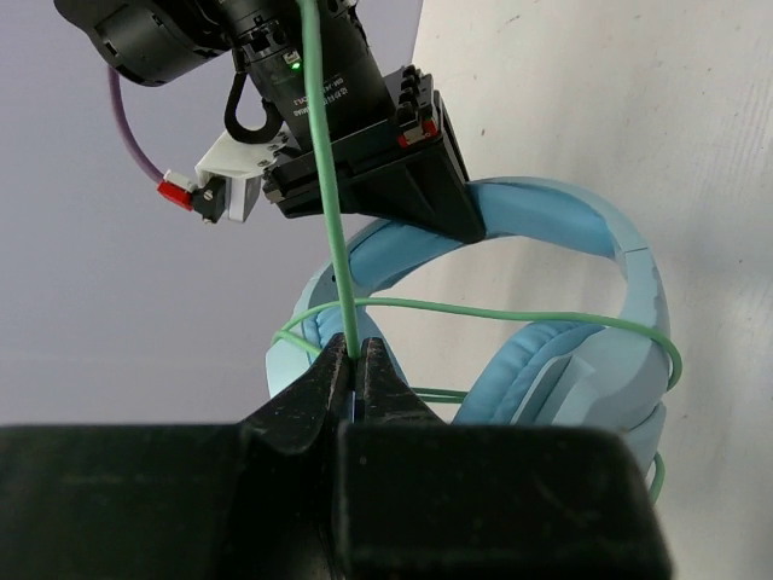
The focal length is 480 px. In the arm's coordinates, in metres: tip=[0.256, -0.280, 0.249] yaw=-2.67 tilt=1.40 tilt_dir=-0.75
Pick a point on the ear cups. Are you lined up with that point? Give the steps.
Ear cups: at (544, 363)
Where the gripper would land, going straight down: (514, 362)
Offset right in the image ≈ 0.009 m
Offset up in the image ≈ -0.001 m
Image right, in the arm's axes = (cos(yaw), sin(yaw)) = (cos(-2.67), sin(-2.67)) = (-0.891, -0.454)
Image up, in the arm's axes = (-sin(yaw), cos(yaw)) = (0.454, -0.891)
Move = offset right × image right + offset up × image up = 0.009 × (-0.891, -0.454) + (-0.001) × (0.454, -0.891) = (-0.008, -0.003) m
New position = tip + move = (0.256, -0.280) + (-0.008, -0.003) = (0.248, -0.283) m
Length of the move = √((-0.008)² + (-0.003)²) = 0.009 m
Lined up (within 0.02 m)? 0.009 < 0.02, so yes
